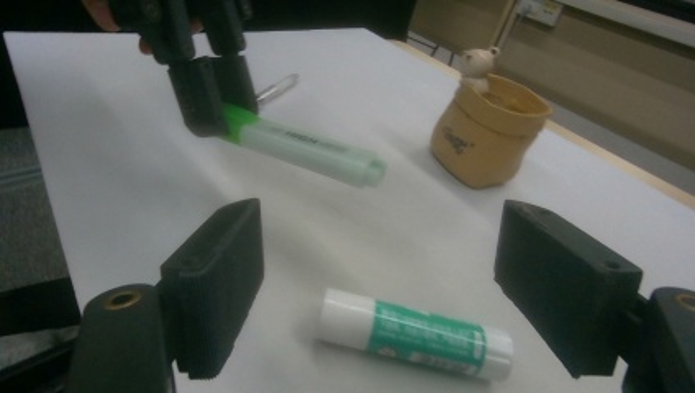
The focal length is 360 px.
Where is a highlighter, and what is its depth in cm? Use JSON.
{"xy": [312, 151], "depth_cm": 18.5}
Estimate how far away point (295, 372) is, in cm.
17.3
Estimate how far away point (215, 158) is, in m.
0.283
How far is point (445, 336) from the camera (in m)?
0.174
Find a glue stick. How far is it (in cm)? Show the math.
Pixel: (415, 334)
Endpoints: (319, 312), (510, 359)
Size in the image = sqrt((510 - 319)^2 + (359 - 312)^2) = 197 px
Physical size ≈ 9.7 cm
Distance = focal length * physical size / size in the image = 360 * 9.7 / 197 = 17.7 cm
